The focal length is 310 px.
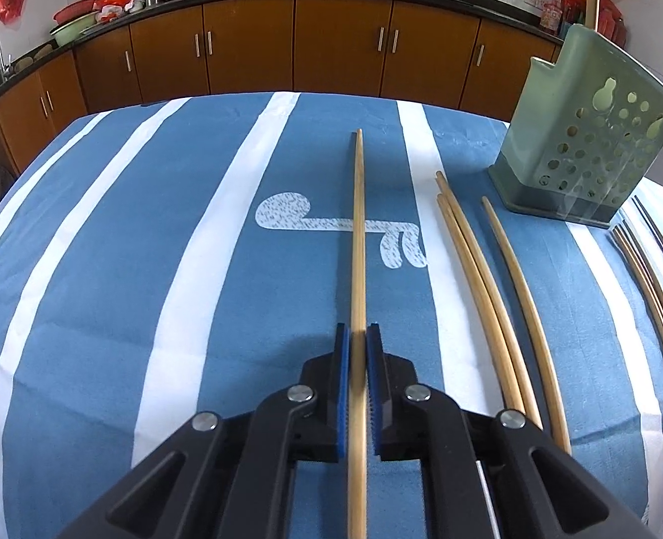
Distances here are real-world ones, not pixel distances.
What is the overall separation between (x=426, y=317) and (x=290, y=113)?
22.5 centimetres

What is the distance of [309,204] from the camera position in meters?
0.18

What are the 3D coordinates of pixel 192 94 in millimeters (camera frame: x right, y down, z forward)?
(-651, -784, 1128)

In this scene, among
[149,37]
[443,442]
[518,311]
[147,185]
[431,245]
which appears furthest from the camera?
[149,37]

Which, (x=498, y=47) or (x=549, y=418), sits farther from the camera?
(x=498, y=47)

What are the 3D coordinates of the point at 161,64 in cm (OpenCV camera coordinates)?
(-78.4, -89.3, 97.9)

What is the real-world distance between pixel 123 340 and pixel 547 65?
0.949 feet

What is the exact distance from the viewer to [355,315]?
0.434ft

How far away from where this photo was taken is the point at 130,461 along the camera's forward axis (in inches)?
3.53

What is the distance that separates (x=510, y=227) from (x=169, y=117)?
330 millimetres

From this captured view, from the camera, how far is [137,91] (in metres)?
1.06

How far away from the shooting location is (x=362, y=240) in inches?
6.35

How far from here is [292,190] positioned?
19.1 cm

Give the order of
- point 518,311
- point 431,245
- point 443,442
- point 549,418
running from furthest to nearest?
point 431,245 → point 518,311 → point 549,418 → point 443,442

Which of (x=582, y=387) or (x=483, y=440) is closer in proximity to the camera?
(x=483, y=440)

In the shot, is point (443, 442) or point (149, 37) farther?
point (149, 37)

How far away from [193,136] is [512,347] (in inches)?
11.09

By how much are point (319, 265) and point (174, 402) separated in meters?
0.10

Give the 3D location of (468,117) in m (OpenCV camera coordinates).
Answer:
(0.149, -0.169, 0.286)

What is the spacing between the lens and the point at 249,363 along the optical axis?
12.3 cm

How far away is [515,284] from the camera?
0.15m

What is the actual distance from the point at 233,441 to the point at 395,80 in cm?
138.2

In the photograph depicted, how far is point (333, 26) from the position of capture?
36.48 inches
